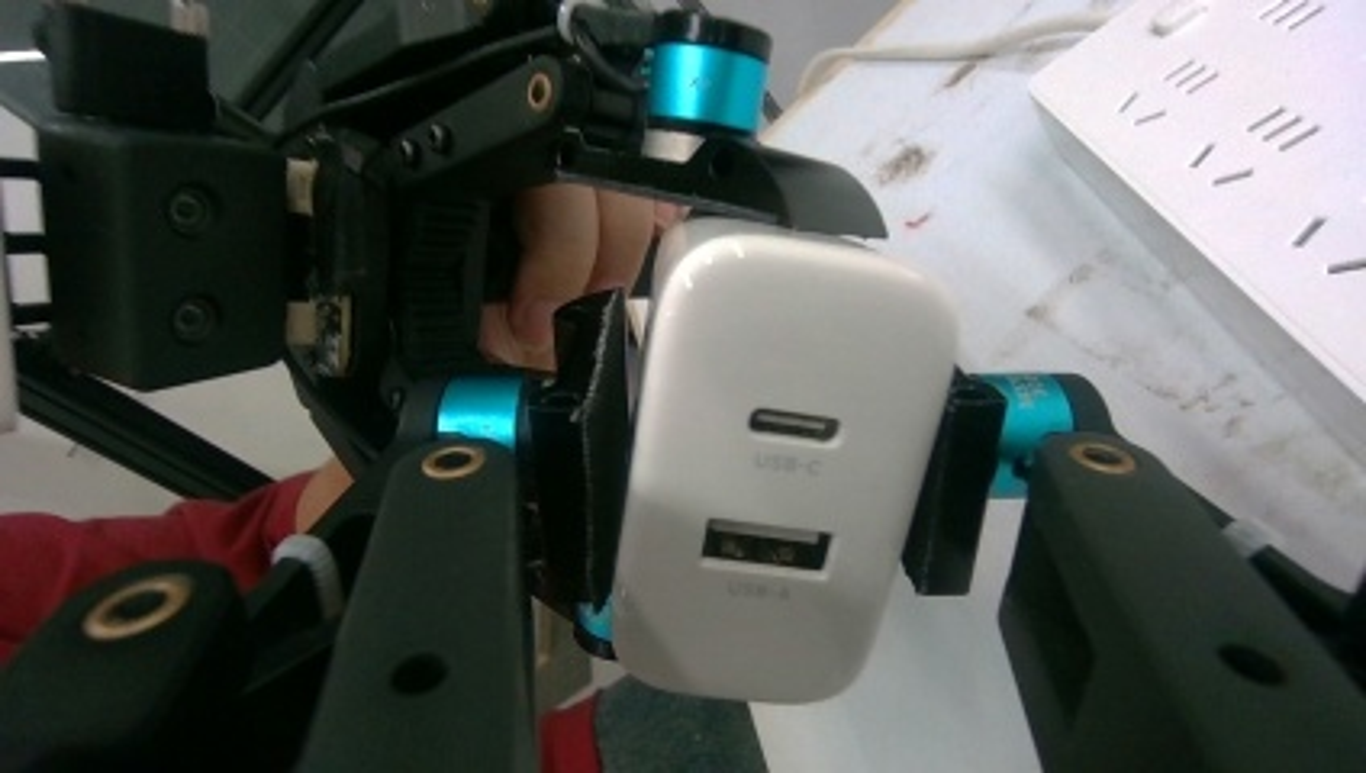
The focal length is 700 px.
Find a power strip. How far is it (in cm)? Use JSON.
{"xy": [1203, 104], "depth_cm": 18.8}
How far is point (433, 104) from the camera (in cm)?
12.5
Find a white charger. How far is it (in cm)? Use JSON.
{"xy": [803, 333], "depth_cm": 7.7}
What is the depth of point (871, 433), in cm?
8.0
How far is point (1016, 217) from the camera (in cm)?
25.9
